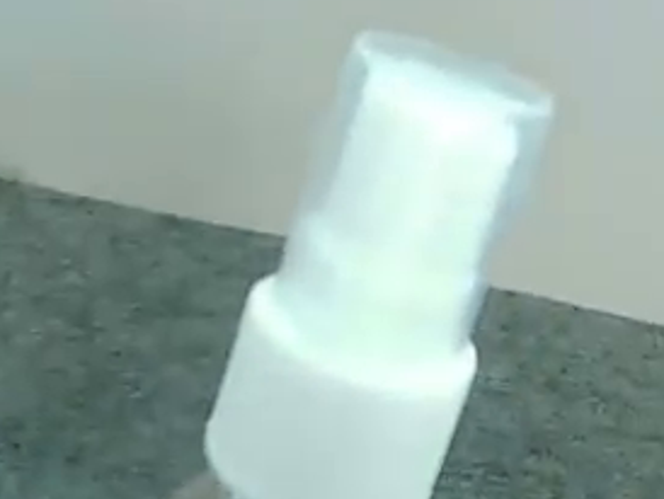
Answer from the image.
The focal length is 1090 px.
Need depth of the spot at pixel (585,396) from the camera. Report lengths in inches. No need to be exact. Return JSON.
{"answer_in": 11}
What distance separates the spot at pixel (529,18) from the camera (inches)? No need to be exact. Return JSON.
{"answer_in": 10}
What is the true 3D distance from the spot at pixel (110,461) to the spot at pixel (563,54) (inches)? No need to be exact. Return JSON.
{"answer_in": 6}
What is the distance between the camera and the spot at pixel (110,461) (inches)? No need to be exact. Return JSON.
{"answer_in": 10}
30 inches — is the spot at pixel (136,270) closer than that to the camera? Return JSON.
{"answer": true}
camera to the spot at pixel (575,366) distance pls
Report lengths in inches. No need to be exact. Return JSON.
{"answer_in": 11}
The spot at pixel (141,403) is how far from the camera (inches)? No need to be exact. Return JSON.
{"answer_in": 10}
